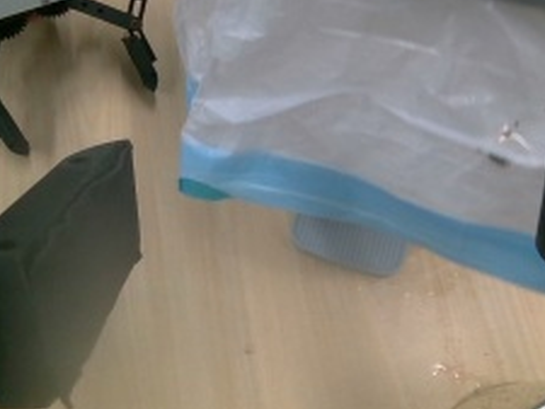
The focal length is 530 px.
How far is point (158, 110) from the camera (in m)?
0.375
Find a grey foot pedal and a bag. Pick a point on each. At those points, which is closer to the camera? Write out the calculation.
Grey foot pedal: pixel (350, 245), depth ≈ 30.1 cm
Bag: pixel (434, 64), depth ≈ 13.6 cm
Comparison: 13.6 < 30.1
Closer: bag
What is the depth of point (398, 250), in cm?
30.1
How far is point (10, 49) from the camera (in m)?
0.395
